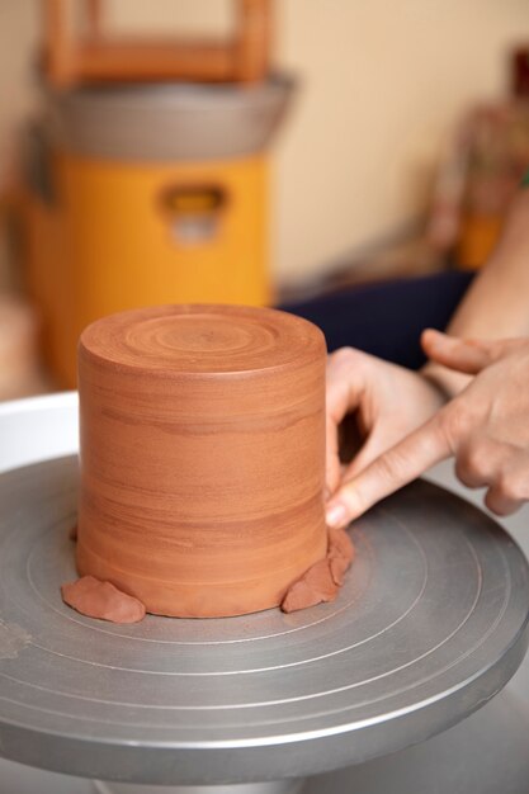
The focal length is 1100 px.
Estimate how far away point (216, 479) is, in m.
0.76
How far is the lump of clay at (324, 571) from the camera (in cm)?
80.5
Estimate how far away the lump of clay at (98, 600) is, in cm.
77.1
